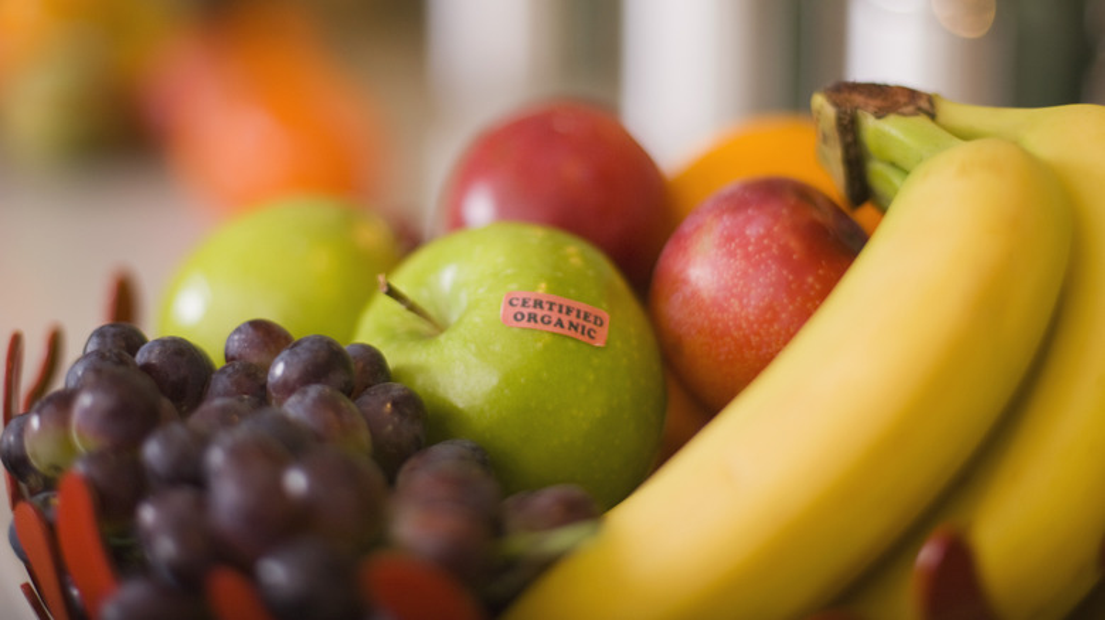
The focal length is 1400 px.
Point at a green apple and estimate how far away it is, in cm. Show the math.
Pixel: (527, 361)
Edges: (405, 259), (655, 457)
Apparent span = √((655 - 405)² + (457 - 259)²) = 319 px
Physical span ≈ 8.2 cm
Distance from the camera = focal length × physical span / apparent span = 1400 × 8.2 / 319 = 36.0 cm
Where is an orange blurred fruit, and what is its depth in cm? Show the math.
Pixel: (760, 159)
Edges: (669, 179), (873, 207)
Apparent span = √((873 - 669)² + (207 - 179)²) = 206 px
Physical span ≈ 6.7 cm
Distance from the camera = focal length × physical span / apparent span = 1400 × 6.7 / 206 = 45.5 cm
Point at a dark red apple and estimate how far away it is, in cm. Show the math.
Pixel: (565, 181)
Edges: (463, 153), (670, 213)
Apparent span = √((670 - 463)² + (213 - 153)²) = 216 px
Physical span ≈ 6.7 cm
Distance from the camera = focal length × physical span / apparent span = 1400 × 6.7 / 216 = 43.4 cm
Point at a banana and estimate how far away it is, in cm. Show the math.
Pixel: (845, 411)
Edges: (636, 619), (1061, 194)
Apparent span = √((1061 - 636)² + (619 - 194)²) = 601 px
Physical span ≈ 12.7 cm
Distance from the camera = focal length × physical span / apparent span = 1400 × 12.7 / 601 = 29.6 cm
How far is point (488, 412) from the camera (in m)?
0.350
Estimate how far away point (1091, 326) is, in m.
0.313
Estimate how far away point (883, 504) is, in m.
0.293
